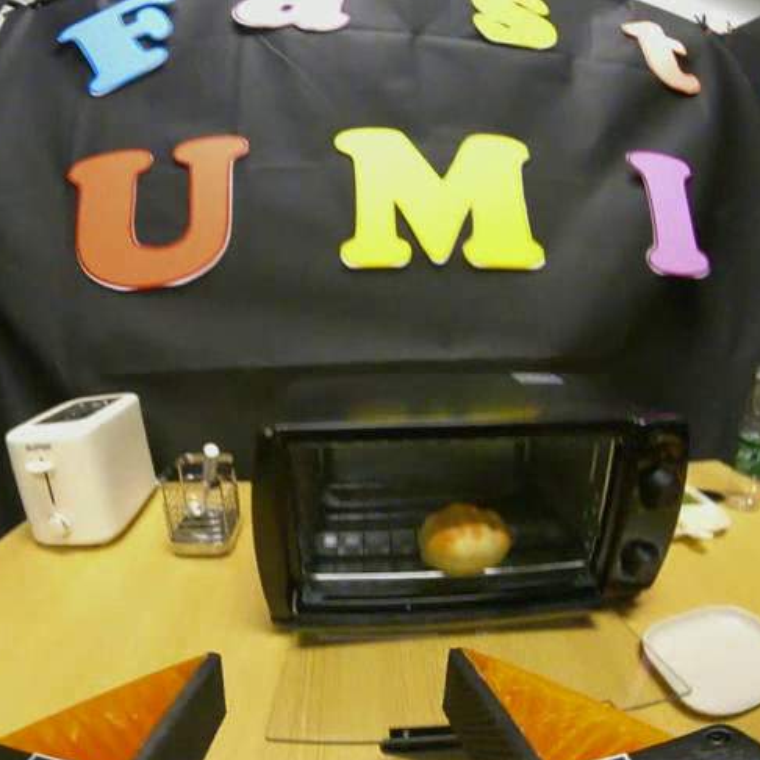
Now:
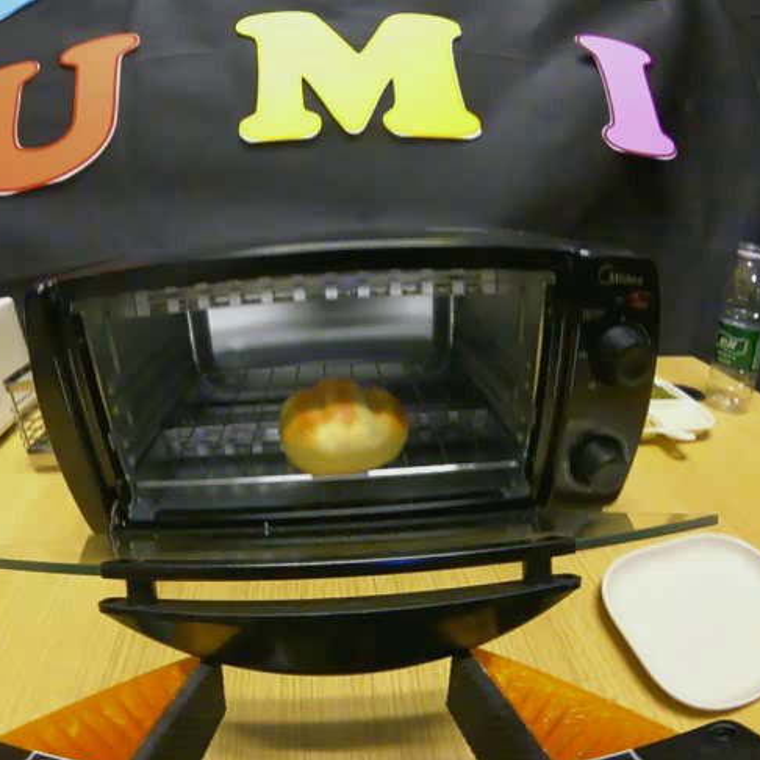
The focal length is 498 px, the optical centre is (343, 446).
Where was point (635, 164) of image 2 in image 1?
[674, 283]
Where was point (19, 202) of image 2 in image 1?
[136, 298]
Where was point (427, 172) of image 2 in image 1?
[498, 300]
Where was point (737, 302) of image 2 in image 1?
[754, 417]
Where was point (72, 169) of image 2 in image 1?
[189, 274]
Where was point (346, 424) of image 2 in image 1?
[475, 538]
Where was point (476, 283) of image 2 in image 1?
[571, 443]
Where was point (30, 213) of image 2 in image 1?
[145, 310]
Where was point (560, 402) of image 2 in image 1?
[617, 520]
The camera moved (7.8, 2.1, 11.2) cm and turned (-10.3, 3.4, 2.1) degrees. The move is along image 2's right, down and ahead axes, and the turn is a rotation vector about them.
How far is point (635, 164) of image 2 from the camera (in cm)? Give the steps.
In image 1: (674, 283)
Lens distortion: too large to triangulate
Estimated depth ≈ 54.8 cm
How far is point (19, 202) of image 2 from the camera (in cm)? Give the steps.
In image 1: (136, 298)
Lens distortion: too large to triangulate
Estimated depth ≈ 50.2 cm
